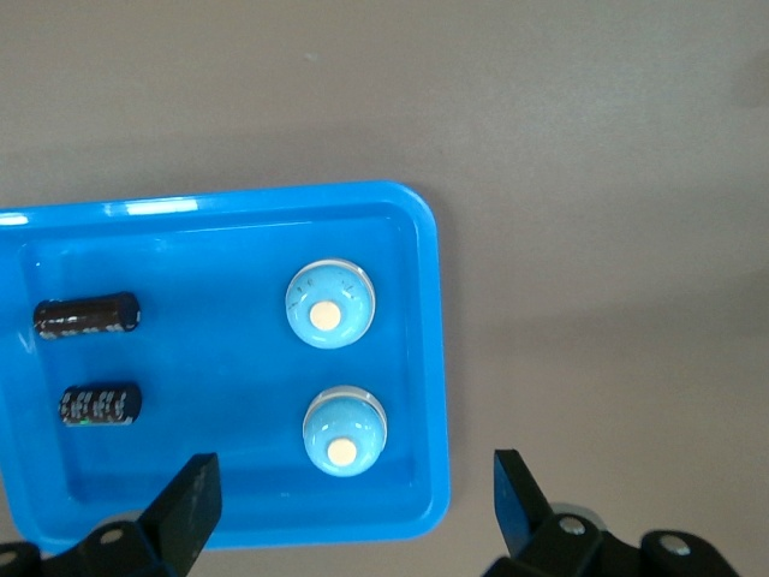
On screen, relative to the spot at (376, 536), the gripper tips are higher.
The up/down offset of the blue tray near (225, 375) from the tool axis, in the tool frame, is 28 mm down.
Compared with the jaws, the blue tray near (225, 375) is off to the left.
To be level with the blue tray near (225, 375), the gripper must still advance 193 mm.
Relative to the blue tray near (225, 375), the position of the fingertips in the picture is lower.
